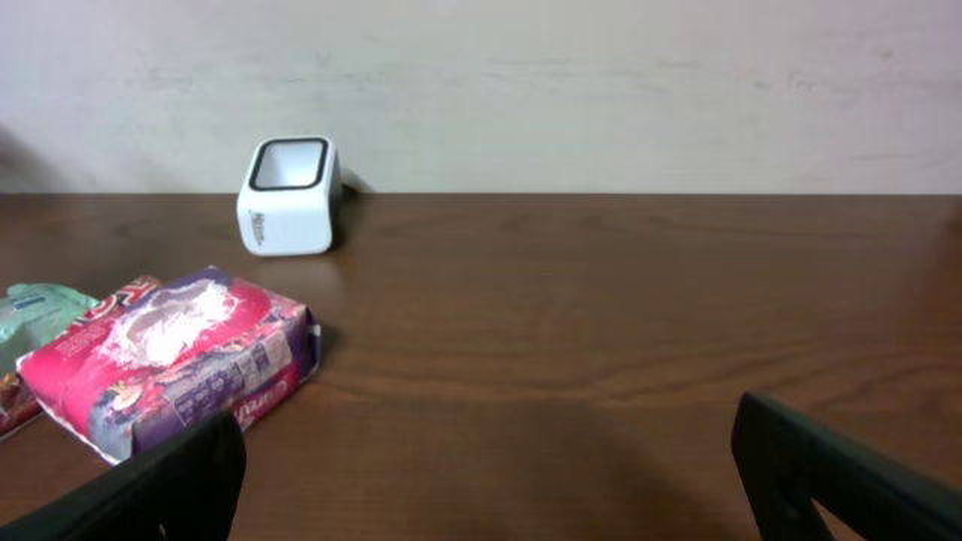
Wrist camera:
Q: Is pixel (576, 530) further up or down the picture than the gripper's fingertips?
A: down
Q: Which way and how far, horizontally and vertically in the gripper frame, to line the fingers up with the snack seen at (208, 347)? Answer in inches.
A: left 6.2, then down 3.5
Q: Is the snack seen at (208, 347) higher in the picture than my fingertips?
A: yes
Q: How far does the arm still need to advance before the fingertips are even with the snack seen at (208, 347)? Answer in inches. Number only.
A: 6.5
